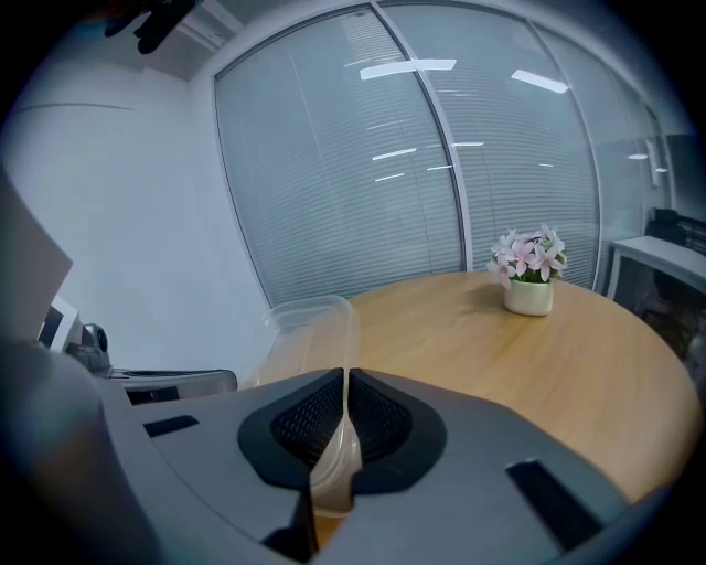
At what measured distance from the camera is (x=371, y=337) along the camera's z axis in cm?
39.0

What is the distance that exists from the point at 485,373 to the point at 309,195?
835mm

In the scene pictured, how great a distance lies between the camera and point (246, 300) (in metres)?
0.913

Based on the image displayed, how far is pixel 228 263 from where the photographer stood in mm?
823

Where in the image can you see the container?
(300, 336)

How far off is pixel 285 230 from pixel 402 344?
0.729 metres

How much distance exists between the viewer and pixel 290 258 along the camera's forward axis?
814 millimetres

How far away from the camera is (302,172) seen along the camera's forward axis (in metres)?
0.650

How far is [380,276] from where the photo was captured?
30.47 inches

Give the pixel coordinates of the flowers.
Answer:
(527, 272)

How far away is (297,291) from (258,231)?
38.6cm

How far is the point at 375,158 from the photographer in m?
0.590

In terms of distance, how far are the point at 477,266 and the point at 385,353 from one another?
0.663 metres

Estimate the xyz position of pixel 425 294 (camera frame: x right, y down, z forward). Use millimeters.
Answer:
(246, 29, 531)

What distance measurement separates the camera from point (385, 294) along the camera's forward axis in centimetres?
61.4

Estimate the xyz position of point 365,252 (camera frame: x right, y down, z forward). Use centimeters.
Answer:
(6.3, -15.2, 74.5)

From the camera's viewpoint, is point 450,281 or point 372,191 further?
point 372,191

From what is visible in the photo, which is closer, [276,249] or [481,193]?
[481,193]
